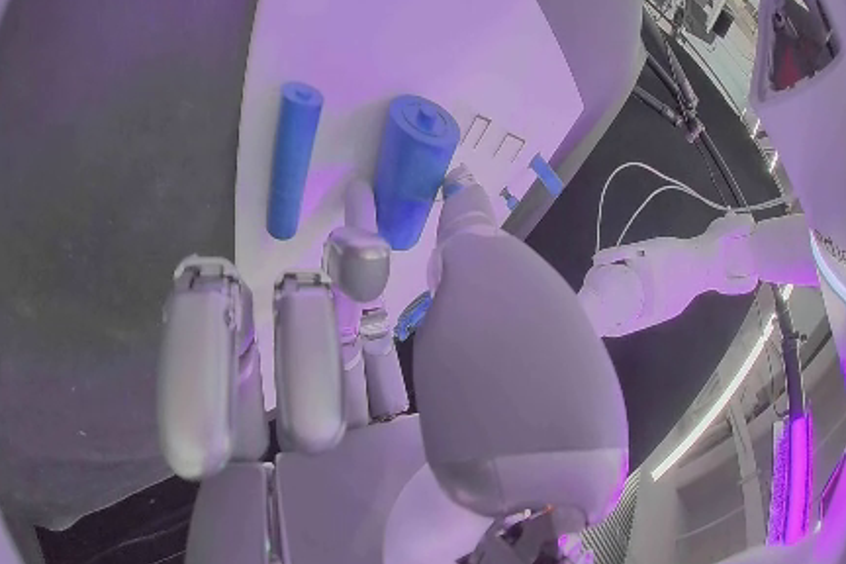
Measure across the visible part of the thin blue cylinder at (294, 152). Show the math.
Physical size: about 4.9 cm
Edges: (283, 240), (303, 85)
Apparent size = sqrt((303 - 283)^2 + (240 - 85)^2) = 156 px
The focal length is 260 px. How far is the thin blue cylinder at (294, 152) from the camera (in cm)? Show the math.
Depth = focal length * physical size / apparent size = 260 * 4.9 / 156 = 8.2 cm
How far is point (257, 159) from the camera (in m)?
0.09
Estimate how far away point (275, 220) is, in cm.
9.4
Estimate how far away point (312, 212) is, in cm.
12.5
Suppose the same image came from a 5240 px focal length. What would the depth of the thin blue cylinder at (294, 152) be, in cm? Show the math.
Depth = focal length * physical size / apparent size = 5240 * 4.9 / 156 = 164.6 cm
